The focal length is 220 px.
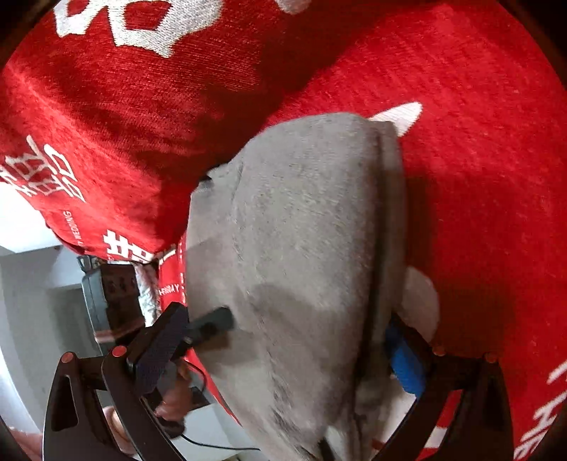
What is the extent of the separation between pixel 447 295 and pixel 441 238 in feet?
0.101

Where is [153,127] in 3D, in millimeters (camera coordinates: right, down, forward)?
(-115, -105, 156)

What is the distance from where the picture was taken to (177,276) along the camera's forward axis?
66.0 centimetres

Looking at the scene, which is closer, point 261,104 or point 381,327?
point 381,327

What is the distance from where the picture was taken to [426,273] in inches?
3.84

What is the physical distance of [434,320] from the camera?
0.091m

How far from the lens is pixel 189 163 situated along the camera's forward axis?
0.232m

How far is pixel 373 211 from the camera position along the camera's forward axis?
3.48 inches

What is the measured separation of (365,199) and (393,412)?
138 mm

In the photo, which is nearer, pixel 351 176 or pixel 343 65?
pixel 351 176

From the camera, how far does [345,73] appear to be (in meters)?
0.124

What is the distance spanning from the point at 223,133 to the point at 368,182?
16.7cm

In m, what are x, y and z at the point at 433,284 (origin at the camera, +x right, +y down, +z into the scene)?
(0.083, 0.023, 0.094)

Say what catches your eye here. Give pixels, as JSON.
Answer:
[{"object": "folded grey garment", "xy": [301, 248]}]

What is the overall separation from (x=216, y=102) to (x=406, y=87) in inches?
5.68

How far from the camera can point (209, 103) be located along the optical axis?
147mm

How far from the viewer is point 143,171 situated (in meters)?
0.219

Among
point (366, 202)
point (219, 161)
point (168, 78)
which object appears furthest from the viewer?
point (219, 161)
